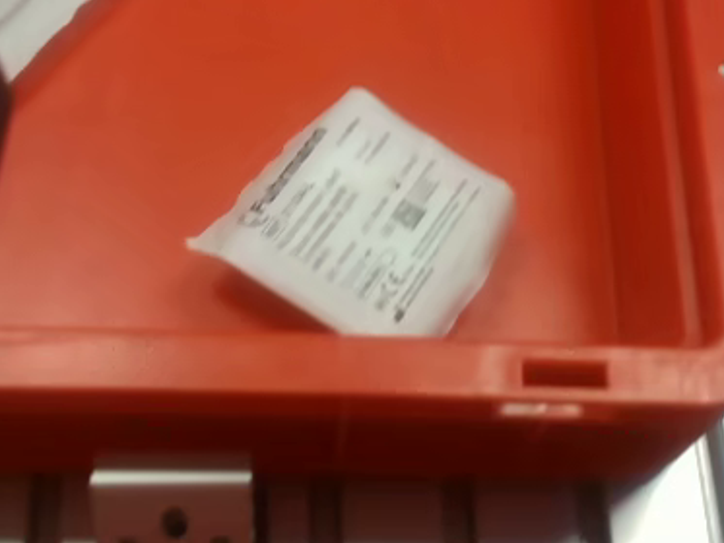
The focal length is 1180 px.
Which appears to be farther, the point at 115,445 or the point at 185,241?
the point at 185,241

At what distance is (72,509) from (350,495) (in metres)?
0.079

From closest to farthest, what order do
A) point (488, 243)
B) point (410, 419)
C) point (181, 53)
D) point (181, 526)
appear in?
1. point (410, 419)
2. point (181, 526)
3. point (488, 243)
4. point (181, 53)

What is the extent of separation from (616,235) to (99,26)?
187 mm

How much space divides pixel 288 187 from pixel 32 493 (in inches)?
4.49

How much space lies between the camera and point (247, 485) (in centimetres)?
31.0

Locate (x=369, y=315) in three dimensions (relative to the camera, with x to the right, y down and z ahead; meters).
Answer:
(0.002, 0.012, 0.337)

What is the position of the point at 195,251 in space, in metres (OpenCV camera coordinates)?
(-0.052, -0.006, 0.376)

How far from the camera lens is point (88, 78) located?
15.72 inches

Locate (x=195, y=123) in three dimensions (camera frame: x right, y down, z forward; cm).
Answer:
(-5.5, -4.9, 39.5)

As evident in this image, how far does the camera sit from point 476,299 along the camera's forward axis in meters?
0.375

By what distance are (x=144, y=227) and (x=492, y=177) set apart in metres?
0.111

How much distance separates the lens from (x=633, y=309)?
14.17 inches

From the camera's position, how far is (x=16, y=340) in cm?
28.2

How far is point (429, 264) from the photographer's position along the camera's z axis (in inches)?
13.67

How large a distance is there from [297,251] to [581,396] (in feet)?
0.329

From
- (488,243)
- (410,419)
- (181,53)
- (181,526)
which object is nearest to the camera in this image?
(410,419)

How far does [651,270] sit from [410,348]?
0.094 metres

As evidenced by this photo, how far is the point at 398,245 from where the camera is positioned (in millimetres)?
348

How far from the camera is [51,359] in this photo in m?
0.281

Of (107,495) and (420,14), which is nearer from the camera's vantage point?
(107,495)

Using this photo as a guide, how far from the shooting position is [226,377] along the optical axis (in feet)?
0.922

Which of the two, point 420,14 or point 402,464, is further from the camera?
point 420,14
